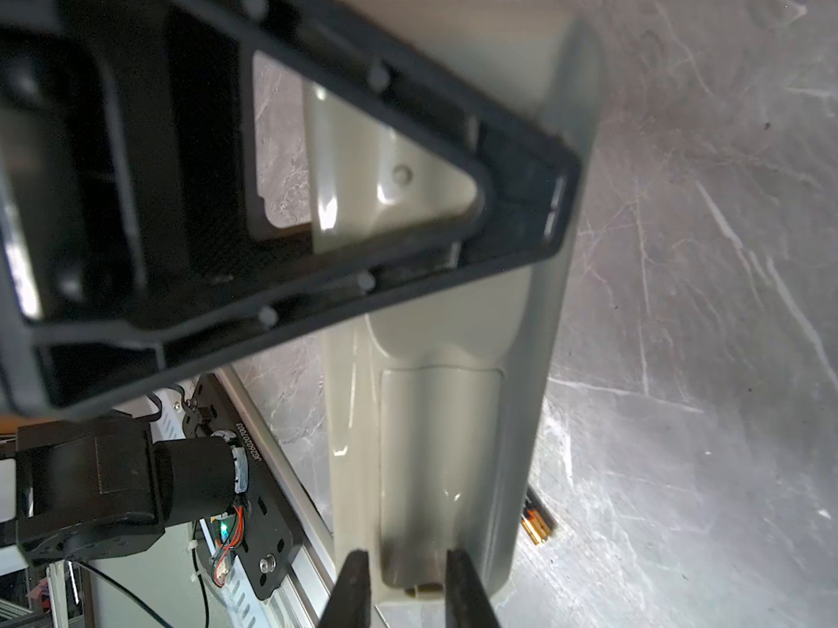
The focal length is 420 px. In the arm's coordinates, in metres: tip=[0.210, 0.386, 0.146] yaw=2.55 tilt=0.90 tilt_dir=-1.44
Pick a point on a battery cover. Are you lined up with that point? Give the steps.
Battery cover: at (438, 475)
Going straight down, the gripper lands at: (409, 571)
Offset right in the image ≈ 0.011 m
Offset up in the image ≈ 0.021 m
Image right, in the arm's axes = (cos(yaw), sin(yaw)) = (cos(2.55), sin(2.55)) = (-0.830, 0.558)
Image up, in the arm's axes = (-sin(yaw), cos(yaw)) = (-0.558, -0.830)
Move = offset right × image right + offset up × image up = 0.011 × (-0.830, 0.558) + 0.021 × (-0.558, -0.830) = (-0.021, -0.011) m
Goal = tip + move = (0.210, 0.386) + (-0.021, -0.011) = (0.189, 0.375) m
Length of the move = √((-0.021)² + (-0.011)²) = 0.024 m
Lined up (within 0.02 m)? 0.024 ≥ 0.02, so no
